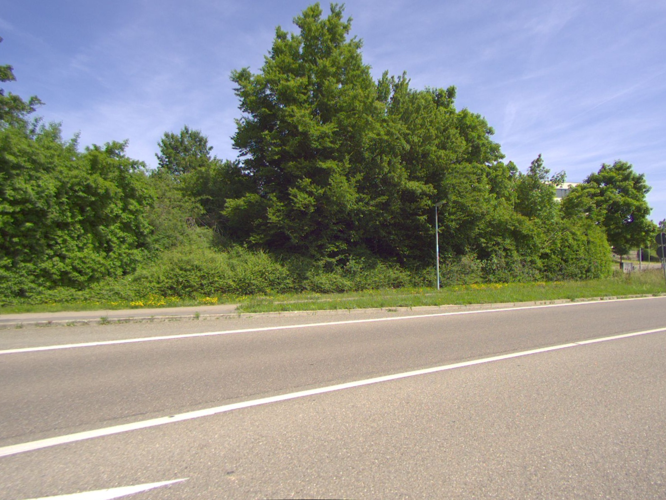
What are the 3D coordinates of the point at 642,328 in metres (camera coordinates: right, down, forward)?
(6.39, 1.57, 8.82)

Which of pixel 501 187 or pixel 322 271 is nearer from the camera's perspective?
pixel 322 271

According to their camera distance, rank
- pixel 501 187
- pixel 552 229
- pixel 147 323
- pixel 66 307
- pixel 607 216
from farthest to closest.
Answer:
pixel 607 216
pixel 501 187
pixel 552 229
pixel 66 307
pixel 147 323

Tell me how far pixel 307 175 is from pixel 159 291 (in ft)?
28.3

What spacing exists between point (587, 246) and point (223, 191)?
25215 mm

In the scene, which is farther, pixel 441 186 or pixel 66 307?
pixel 441 186

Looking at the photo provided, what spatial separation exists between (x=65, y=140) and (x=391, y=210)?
13457mm

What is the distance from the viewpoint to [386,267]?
67.3 ft

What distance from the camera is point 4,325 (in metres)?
7.97

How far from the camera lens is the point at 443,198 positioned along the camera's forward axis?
20.9m

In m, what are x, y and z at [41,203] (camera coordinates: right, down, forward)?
(-8.10, -1.26, 11.00)

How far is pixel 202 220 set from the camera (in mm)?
18873

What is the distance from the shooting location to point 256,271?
1600cm

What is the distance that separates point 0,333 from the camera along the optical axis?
718cm

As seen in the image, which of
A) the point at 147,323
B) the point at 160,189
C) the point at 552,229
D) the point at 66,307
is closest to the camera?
the point at 147,323

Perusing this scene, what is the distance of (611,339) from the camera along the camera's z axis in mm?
7586

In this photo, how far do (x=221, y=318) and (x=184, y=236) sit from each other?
8.15m

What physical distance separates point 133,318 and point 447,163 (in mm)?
15930

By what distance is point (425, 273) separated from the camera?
2180cm

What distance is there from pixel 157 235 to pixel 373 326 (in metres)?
11.2

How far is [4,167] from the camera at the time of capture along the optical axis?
10821 millimetres

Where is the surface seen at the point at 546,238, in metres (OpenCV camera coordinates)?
(14.53, -0.73, 28.80)
